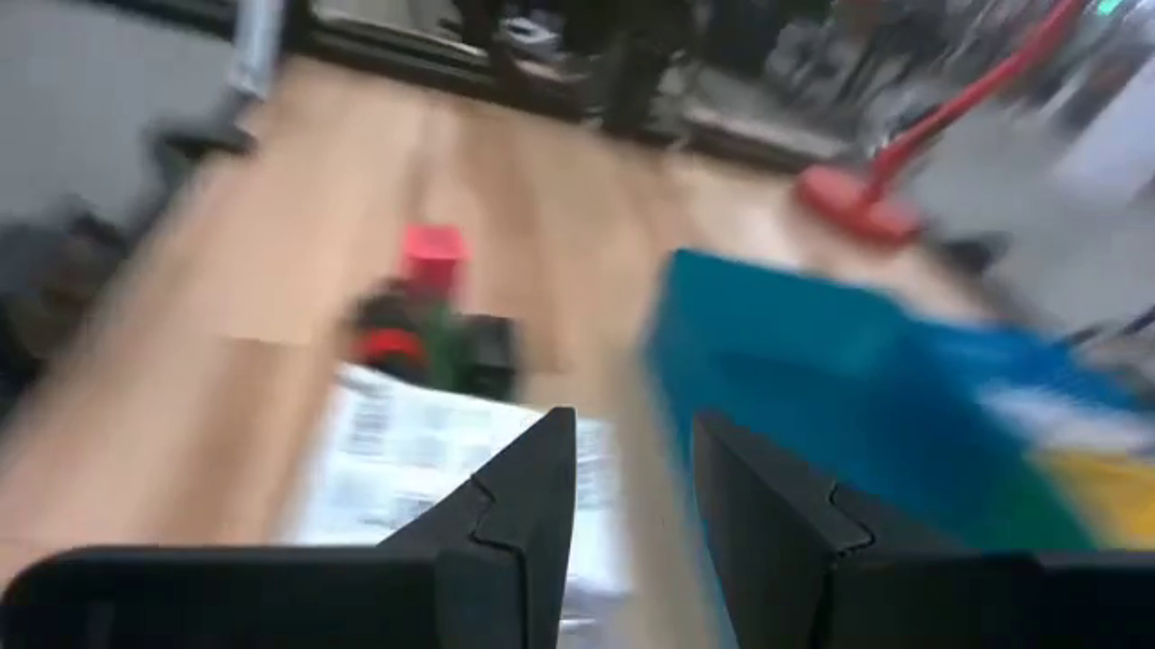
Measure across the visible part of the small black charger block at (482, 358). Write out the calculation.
Physical span ~ 2.7 cm
Edges: (464, 358), (517, 358)
Span in pixels = 517 - 464 = 53 px
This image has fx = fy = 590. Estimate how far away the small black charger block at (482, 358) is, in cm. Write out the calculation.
Depth = focal length * physical span / span in pixels = 590 * 2.7 / 53 = 30.1 cm
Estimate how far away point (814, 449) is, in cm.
36.2
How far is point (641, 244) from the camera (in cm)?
49.7
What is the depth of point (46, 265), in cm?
23.0
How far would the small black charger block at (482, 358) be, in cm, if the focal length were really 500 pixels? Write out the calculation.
Depth = focal length * physical span / span in pixels = 500 * 2.7 / 53 = 25.5 cm
